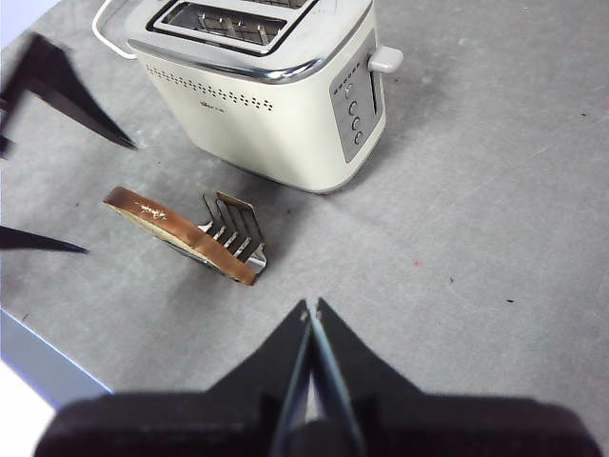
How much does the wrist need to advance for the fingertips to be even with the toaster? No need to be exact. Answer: About 27 centimeters.
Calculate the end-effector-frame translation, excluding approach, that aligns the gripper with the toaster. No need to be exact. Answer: 4 centimeters to the left / 5 centimeters up.
